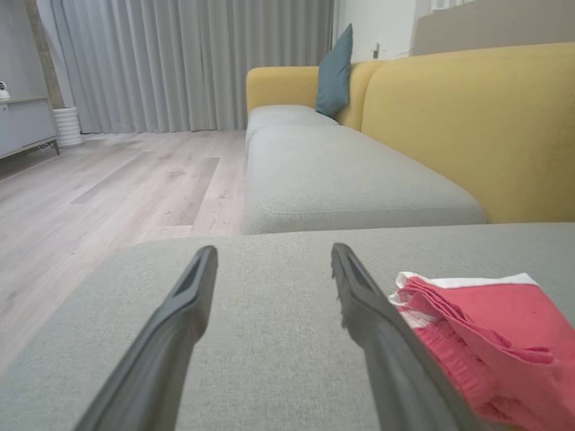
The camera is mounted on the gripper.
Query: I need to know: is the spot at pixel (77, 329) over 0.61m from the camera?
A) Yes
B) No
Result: B) No
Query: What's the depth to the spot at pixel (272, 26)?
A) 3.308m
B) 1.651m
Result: A) 3.308m
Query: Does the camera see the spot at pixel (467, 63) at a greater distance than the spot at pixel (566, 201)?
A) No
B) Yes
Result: B) Yes
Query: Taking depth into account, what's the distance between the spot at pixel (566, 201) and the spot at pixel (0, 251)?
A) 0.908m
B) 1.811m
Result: B) 1.811m
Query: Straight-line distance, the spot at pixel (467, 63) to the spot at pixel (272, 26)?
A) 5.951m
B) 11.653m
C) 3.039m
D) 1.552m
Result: C) 3.039m
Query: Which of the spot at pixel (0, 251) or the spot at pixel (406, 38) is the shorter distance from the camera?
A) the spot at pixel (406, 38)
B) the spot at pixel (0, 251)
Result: B) the spot at pixel (0, 251)
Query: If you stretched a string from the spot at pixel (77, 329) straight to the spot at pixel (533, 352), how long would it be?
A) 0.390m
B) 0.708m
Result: A) 0.390m
